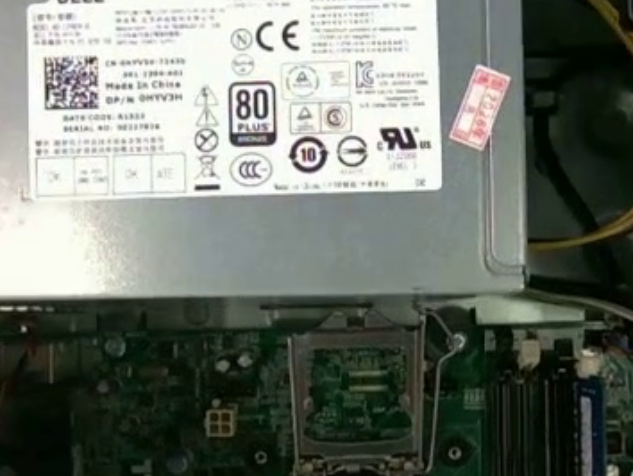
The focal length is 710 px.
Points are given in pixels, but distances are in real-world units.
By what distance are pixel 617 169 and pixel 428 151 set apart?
186 mm

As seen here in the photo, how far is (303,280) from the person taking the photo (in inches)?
5.25

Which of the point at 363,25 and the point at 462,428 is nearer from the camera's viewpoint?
the point at 363,25

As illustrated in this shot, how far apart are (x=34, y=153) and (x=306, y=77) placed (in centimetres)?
5.3

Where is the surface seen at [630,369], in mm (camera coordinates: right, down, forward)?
(123, 51, 271)

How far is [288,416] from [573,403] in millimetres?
108

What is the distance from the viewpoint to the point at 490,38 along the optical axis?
0.453ft

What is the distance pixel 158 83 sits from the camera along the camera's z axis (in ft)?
0.450

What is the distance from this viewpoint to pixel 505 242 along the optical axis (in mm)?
134

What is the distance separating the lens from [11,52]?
13.8cm

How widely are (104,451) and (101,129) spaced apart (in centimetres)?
17.3

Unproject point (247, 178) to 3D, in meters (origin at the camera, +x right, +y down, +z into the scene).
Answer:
(-0.013, -0.011, 0.135)

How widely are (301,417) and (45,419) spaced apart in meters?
0.092

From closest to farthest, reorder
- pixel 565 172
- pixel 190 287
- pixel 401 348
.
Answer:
pixel 190 287 < pixel 401 348 < pixel 565 172

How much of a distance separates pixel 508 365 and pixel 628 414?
0.053 metres

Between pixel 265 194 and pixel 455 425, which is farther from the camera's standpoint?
pixel 455 425

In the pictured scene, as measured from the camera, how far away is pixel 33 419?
0.237 m

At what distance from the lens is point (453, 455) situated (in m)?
0.267

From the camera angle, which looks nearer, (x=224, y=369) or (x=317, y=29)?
(x=317, y=29)

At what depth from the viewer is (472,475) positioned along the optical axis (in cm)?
26.7

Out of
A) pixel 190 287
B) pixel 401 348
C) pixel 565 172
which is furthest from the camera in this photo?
pixel 565 172

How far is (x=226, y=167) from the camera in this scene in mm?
135

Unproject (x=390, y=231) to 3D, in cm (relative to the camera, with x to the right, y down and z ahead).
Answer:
(1.4, -0.1, 13.4)
